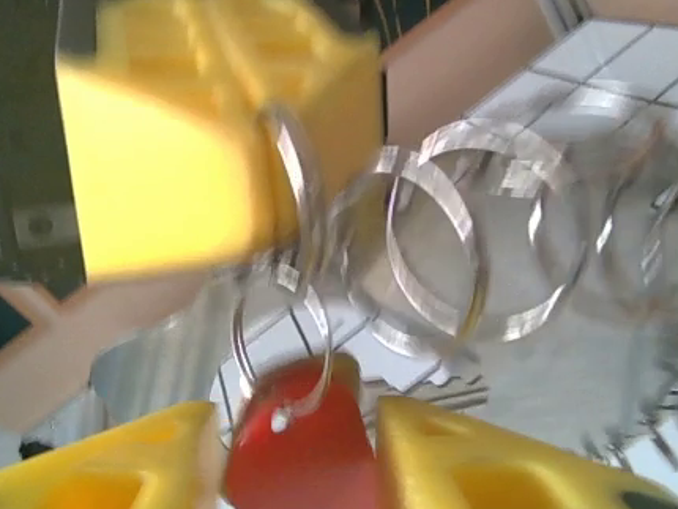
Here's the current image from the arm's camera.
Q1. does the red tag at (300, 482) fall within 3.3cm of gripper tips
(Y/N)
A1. Y

